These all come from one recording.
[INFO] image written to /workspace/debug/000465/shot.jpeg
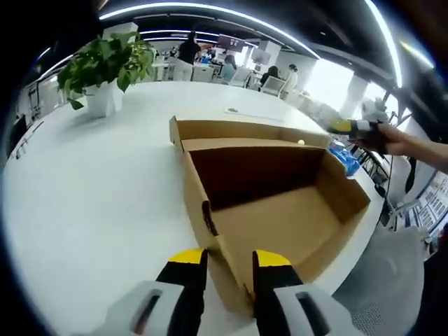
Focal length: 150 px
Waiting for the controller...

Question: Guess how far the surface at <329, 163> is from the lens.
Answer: 25 centimeters

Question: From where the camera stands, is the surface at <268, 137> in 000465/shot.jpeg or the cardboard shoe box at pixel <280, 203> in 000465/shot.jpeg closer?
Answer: the cardboard shoe box at pixel <280, 203> in 000465/shot.jpeg

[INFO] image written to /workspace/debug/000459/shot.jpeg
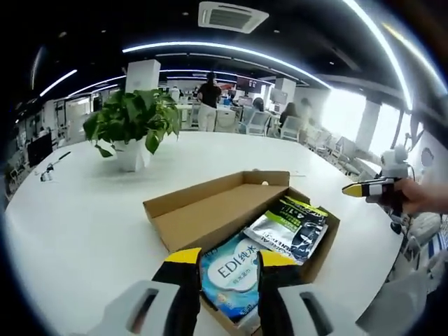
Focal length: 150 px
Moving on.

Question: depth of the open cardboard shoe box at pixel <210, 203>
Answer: 32 centimeters

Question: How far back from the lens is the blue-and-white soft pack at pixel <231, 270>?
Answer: 20 centimeters

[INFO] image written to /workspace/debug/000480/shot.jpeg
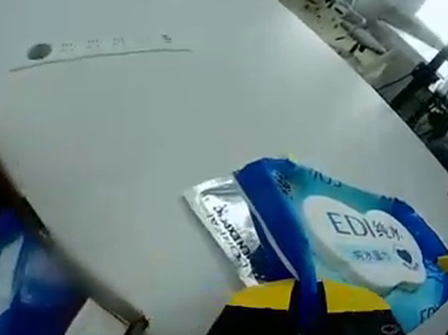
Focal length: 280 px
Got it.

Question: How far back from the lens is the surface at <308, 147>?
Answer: 37 centimeters

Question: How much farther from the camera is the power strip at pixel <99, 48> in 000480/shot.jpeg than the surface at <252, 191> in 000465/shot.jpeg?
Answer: 13 centimeters

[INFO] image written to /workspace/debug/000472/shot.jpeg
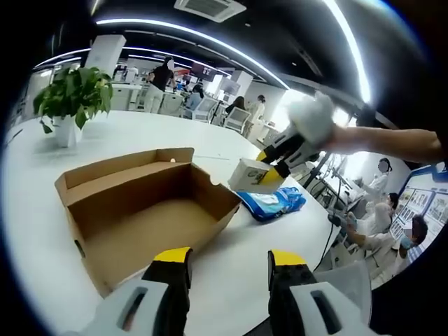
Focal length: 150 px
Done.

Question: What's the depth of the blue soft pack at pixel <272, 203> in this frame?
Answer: 43 centimeters

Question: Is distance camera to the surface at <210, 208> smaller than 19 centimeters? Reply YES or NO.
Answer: NO

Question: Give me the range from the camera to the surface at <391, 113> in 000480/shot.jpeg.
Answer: 56 centimeters

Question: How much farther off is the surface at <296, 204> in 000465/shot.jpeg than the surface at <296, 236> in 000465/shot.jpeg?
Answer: 4 centimeters

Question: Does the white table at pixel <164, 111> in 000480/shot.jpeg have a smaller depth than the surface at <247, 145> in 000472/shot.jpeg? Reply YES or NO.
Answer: YES

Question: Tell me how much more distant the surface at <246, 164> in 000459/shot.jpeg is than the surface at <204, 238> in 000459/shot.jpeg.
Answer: 42 centimeters

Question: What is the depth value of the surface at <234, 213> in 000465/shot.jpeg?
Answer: 19 centimeters

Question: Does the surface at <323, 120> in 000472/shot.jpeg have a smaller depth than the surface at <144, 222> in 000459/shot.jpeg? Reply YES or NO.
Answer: YES

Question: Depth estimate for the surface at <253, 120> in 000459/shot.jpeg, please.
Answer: 245 centimeters

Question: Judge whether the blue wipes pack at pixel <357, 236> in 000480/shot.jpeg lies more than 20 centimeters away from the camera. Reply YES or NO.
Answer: NO

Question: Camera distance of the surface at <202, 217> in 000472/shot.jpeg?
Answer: 33 centimeters

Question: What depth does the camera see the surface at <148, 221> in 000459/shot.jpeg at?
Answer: 29 centimeters

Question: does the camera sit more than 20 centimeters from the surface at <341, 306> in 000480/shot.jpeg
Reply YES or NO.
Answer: NO

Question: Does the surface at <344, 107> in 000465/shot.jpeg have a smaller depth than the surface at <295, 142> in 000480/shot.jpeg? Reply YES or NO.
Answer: NO

